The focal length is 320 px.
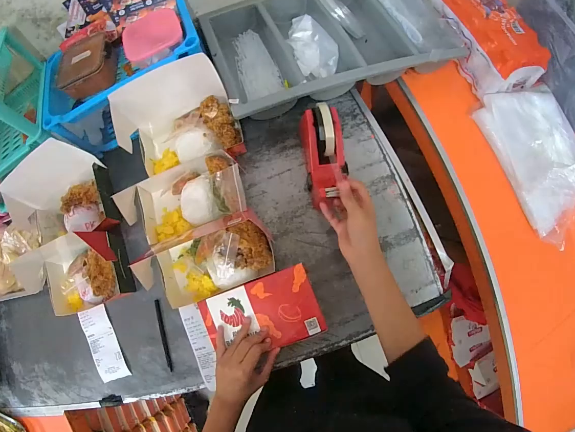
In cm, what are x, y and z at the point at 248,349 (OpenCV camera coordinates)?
(-5.3, 18.7, 40.9)

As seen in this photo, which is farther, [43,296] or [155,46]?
[43,296]

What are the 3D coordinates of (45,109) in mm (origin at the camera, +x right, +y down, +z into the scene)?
(-428, -196, 414)

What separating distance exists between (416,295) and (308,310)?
0.655ft

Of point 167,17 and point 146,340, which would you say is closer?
point 167,17

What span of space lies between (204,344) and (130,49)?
517mm

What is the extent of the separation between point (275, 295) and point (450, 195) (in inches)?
15.42

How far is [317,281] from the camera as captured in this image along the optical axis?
52.9cm

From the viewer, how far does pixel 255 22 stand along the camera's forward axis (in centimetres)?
60.7

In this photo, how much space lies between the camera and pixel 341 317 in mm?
506

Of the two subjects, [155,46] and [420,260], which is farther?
[420,260]

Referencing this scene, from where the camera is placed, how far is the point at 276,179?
0.562 m

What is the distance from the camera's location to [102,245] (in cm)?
45.2

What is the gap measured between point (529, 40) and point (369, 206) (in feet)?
1.838

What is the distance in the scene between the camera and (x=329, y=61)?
58.6 cm

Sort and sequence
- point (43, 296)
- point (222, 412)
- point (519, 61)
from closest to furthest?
point (222, 412)
point (519, 61)
point (43, 296)

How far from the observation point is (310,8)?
59.4cm

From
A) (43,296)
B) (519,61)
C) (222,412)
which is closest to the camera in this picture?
(222,412)

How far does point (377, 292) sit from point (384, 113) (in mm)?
849

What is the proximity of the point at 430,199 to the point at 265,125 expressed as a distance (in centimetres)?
73.9

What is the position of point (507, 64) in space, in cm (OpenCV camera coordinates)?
(44.7, -30.5, 46.2)

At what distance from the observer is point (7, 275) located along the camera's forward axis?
499 mm

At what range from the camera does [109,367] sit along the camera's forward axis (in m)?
0.499
